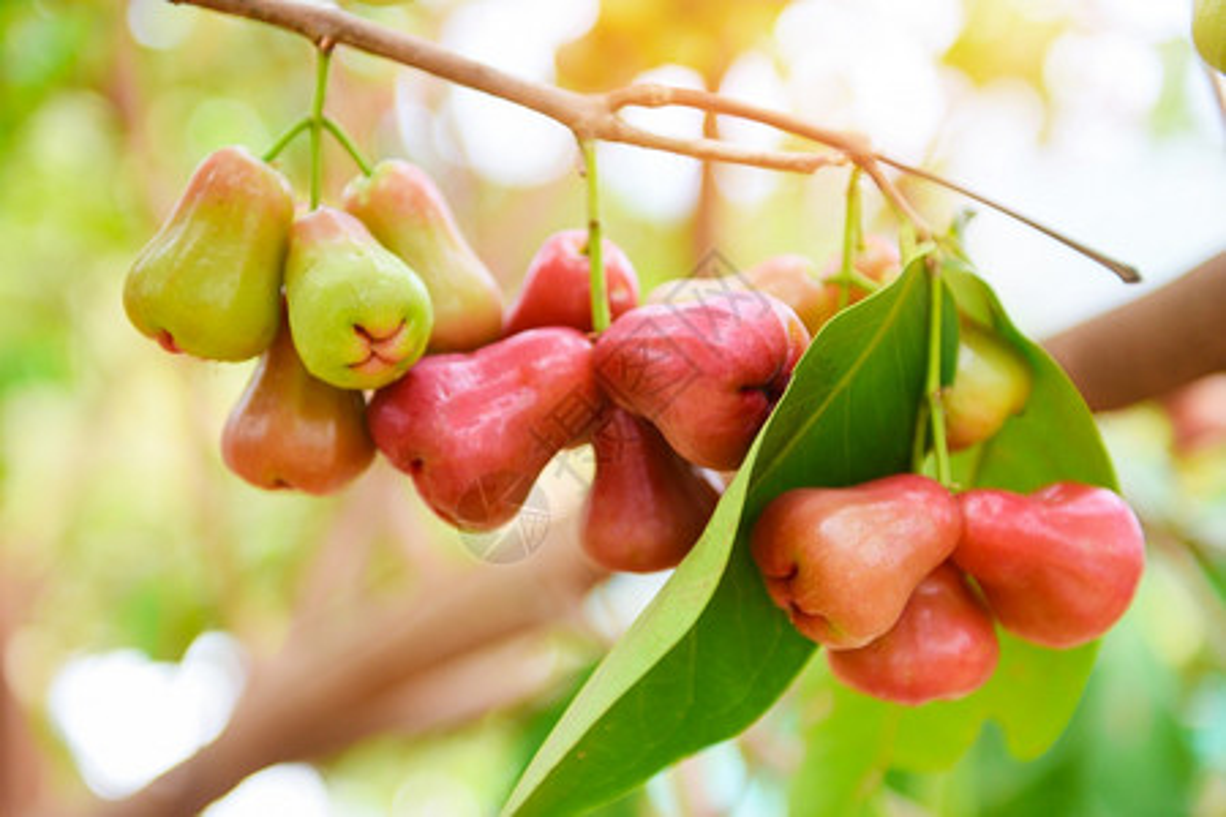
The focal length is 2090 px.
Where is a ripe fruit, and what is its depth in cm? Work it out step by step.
Pixel: (486, 420)
Endpoints: (401, 469), (589, 363)
Size in pixels = sqrt((589 - 401)^2 + (469 - 363)^2) = 216 px
Physical size ≈ 4.9 cm
Depth = focal length * physical size / size in pixels = 2090 * 4.9 / 216 = 47.4 cm
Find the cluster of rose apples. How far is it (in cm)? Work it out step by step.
Pixel: (617, 401)
Endpoints: (143, 254), (1132, 589)
Size in pixels = sqrt((1132 - 143)^2 + (589 - 254)^2) = 1044 px
Physical size ≈ 23.8 cm
Depth = focal length * physical size / size in pixels = 2090 * 23.8 / 1044 = 47.6 cm
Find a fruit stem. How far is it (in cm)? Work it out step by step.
Pixel: (935, 374)
Endpoints: (933, 257), (941, 483)
Size in pixels = sqrt((941 - 933)^2 + (483 - 257)^2) = 226 px
Physical size ≈ 5.3 cm
Depth = focal length * physical size / size in pixels = 2090 * 5.3 / 226 = 49.0 cm
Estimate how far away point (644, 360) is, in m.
0.464
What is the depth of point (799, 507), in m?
0.457
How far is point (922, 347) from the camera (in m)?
0.493
